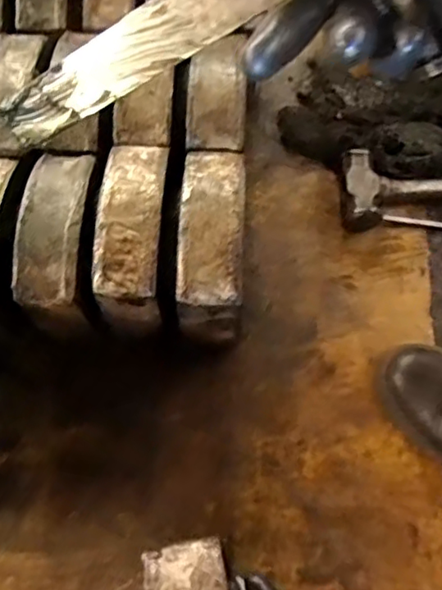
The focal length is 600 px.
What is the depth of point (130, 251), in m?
0.549
